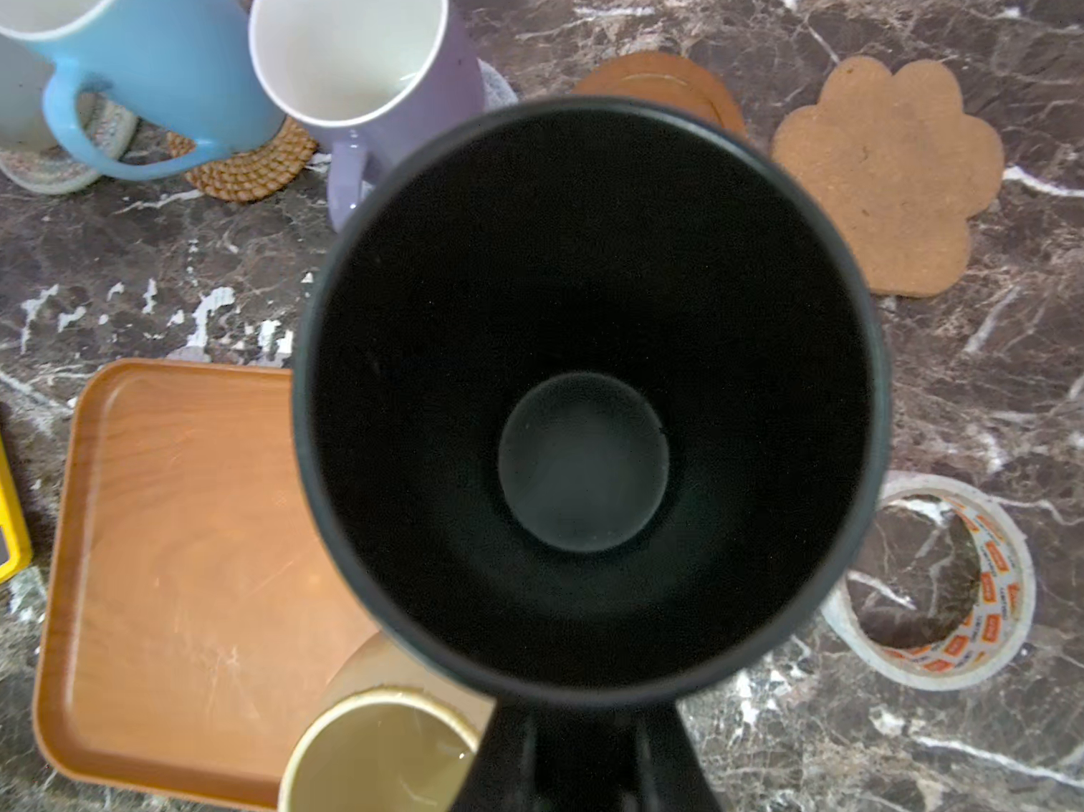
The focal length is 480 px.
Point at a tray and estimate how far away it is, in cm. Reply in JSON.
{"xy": [204, 623], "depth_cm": 27.8}
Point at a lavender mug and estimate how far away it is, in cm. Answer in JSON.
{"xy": [362, 53], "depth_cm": 25.4}
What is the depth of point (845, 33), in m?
0.272
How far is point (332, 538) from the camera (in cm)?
6.3
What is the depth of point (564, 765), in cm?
6.4
